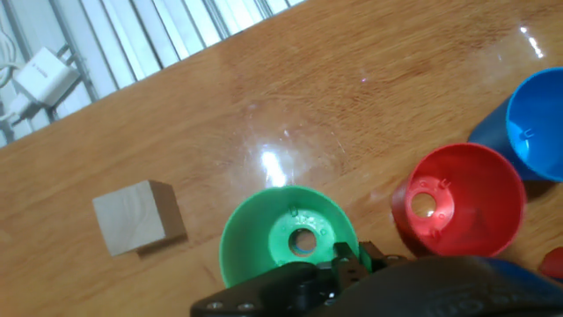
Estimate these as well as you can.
depth to pixel (x=142, y=32) ... 389 millimeters
pixel (x=56, y=26) distance from viewpoint ... 394 millimeters
pixel (x=400, y=145) distance from viewpoint ... 359 millimeters
3D dist pixel (x=408, y=210) to pixel (x=56, y=26) ... 372 millimeters
